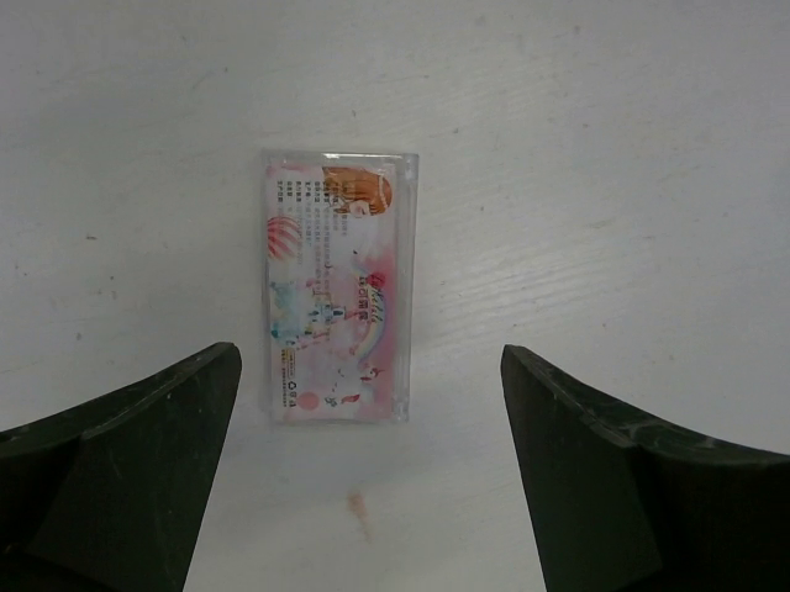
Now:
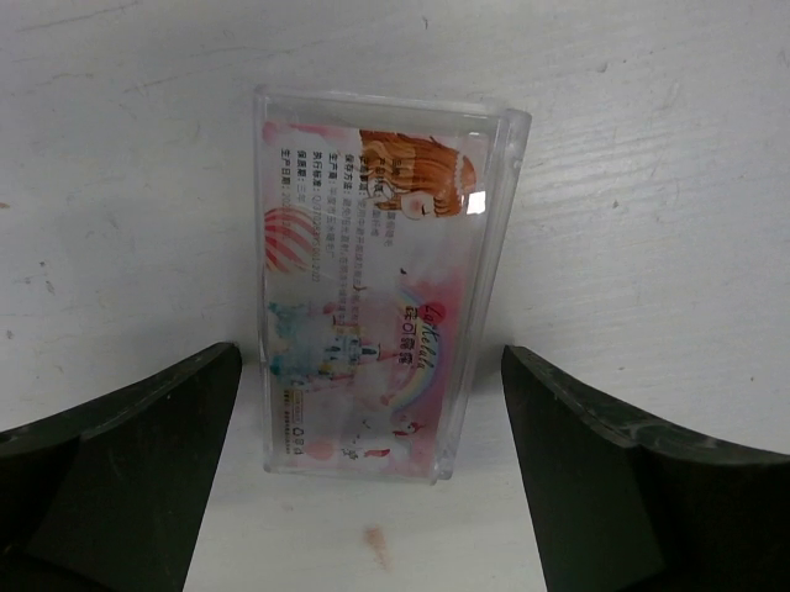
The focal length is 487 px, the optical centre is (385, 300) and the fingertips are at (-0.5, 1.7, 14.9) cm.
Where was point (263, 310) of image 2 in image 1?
[266, 289]
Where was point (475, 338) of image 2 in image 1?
[407, 297]
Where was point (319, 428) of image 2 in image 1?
[306, 380]
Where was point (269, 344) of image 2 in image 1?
[270, 314]
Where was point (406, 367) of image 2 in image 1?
[364, 322]
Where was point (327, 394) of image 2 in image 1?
[311, 350]
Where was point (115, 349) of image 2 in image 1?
[156, 341]
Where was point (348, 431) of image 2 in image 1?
[328, 380]
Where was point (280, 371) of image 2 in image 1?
[278, 334]
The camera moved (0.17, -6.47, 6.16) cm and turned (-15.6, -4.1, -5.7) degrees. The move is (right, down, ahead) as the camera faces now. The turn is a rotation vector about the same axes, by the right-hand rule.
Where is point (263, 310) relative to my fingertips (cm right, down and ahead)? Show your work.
Same point in image 1: (266, 289)
Lens distortion: small
With the camera's turn undone = (266, 289) rotated by (15.6, 4.1, 5.7) degrees = (306, 143)
Shift in y = 143 - 310 = -167 px
Pixels from centre = 143 - 300 = -157 px
Depth = (focal length × move down - pixels from centre × move ahead) / shift = (487 × (-6.47) - (-157) × 6.16) / (-167) = (-3150.89 - (-967.12)) / (-167) = -2183.77 / (-167) = 13.1 cm
Right of the camera = (x - centre x) × depth / focal length = (263 - 385) × 13.1 / 487 = -3.3 cm
Down from the camera = (y - centre y) × depth / focal length = (310 - 300) × 13.1 / 487 = 0.3 cm
Offset = (right, down, depth) - fingertips = (-3.3, 0.3, 13.1) - (-0.5, 1.7, 14.9) = (-2.8, -1.4, -1.8) cm
Would closing now pinch that exact spot? no
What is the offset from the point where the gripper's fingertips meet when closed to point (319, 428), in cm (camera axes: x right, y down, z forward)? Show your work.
Same point in image 1: (306, 380)
Lens distortion: small
With the camera's turn undone = (306, 380) rotated by (15.6, 4.1, 5.7) degrees = (341, 240)
Shift in y = 240 - 428 = -188 px
Pixels from centre = 240 - 300 = -60 px
Depth = (focal length × move down - pixels from centre × move ahead) / shift = (487 × (-6.47) - (-60) × 6.16) / (-188) = (-3150.89 - (-369.6)) / (-188) = -2781.29 / (-188) = 14.8 cm
Right of the camera = (x - centre x) × depth / focal length = (319 - 385) × 14.8 / 487 = -2.0 cm
Down from the camera = (y - centre y) × depth / focal length = (428 - 300) × 14.8 / 487 = 3.9 cm
Offset = (right, down, depth) - fingertips = (-2.0, 3.9, 14.8) - (-0.5, 1.7, 14.9) = (-1.5, 2.2, -0.1) cm
Would closing now pinch that exact spot? maybe
